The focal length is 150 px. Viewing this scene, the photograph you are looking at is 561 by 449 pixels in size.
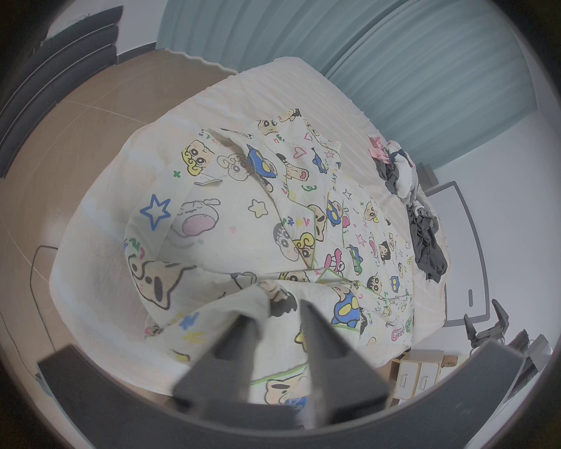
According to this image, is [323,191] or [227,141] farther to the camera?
[323,191]

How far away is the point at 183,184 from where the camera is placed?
0.131 m

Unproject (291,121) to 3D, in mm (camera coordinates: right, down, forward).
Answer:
(20, -179, 232)

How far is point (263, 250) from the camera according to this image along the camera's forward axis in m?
0.155

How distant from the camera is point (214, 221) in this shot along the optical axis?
0.136m

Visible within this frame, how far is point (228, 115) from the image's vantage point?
0.648 ft

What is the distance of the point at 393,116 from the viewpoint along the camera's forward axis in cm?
103.6

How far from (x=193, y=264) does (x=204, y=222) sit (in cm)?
3.8

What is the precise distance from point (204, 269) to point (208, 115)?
211mm

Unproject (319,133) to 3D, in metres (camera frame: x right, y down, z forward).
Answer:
(0.097, -0.225, 0.334)

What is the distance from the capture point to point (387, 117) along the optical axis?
1.061m

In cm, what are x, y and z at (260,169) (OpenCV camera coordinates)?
(-2.2, -6.3, 16.7)

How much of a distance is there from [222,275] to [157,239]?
6.4 centimetres

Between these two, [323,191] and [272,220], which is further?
[323,191]

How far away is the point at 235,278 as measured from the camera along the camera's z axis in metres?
0.120

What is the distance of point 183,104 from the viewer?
6.87 inches

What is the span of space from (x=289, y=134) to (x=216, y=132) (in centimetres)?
12.7

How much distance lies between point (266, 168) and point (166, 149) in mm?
118

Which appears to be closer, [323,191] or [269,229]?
[269,229]

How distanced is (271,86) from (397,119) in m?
1.501

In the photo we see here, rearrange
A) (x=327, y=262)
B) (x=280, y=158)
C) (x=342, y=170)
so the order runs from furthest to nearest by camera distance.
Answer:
(x=342, y=170)
(x=280, y=158)
(x=327, y=262)

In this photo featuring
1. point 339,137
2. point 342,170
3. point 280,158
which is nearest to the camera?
point 280,158

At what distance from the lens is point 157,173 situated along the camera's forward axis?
0.400ft
